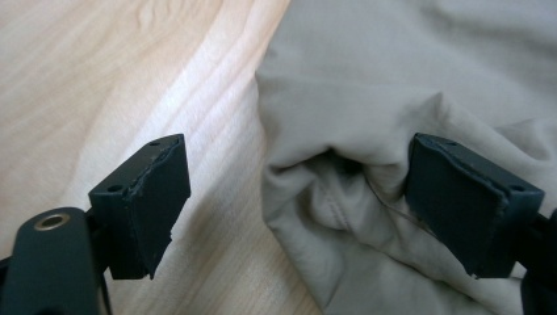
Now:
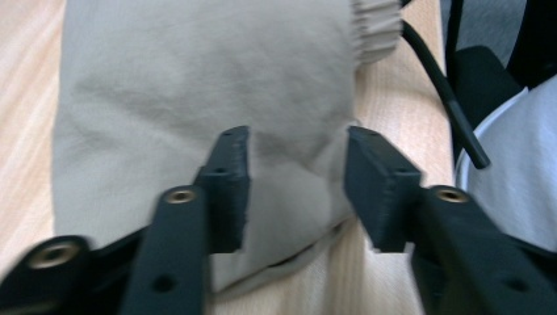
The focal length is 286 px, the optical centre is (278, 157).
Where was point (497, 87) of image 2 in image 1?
out of view
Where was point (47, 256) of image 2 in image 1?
on the gripper
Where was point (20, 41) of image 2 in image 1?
out of view
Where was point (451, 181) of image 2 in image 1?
out of view
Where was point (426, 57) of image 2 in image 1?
out of view
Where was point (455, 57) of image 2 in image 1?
out of view
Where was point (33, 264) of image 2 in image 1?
on the gripper
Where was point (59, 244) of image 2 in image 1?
on the gripper
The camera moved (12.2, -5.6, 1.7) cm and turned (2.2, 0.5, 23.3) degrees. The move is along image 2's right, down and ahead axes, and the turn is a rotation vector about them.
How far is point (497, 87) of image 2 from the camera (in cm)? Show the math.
In image 1: out of view, so can't triangulate
Depth ≈ 21.0 cm
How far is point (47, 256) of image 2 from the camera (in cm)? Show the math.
In image 1: it moves with the camera, so can't triangulate
Depth ≈ 5.6 cm
